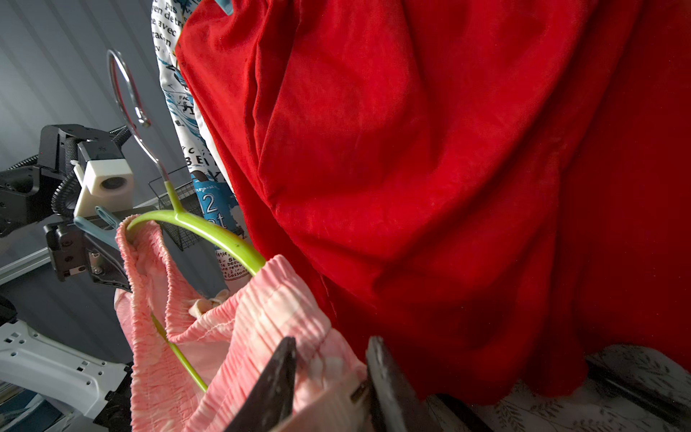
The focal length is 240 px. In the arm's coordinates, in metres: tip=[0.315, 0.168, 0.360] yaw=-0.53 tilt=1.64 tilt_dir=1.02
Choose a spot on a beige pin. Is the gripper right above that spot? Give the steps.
Beige pin: pixel (328, 408)
Going straight down, the gripper lands at: (336, 350)
Gap right in the picture ≈ 0.000 m
Gap up in the picture ≈ -0.024 m
Picture right, in the arm's axes = (cos(yaw), sin(yaw)) = (cos(-0.53), sin(-0.53)) = (0.863, -0.506)
Picture up, in the arm's axes = (-sin(yaw), cos(yaw)) = (0.506, 0.863)
Move = gap right × picture right + gap up × picture up = 0.000 × (0.863, -0.506) + (-0.024) × (0.506, 0.863) = (-0.012, -0.021) m
New position = tip + move = (0.315, 0.168) + (-0.012, -0.021) = (0.303, 0.147) m
Length of the move = √((-0.012)² + (-0.021)²) = 0.024 m
Lined up (within 0.02 m)? 0.024 ≥ 0.02, so no
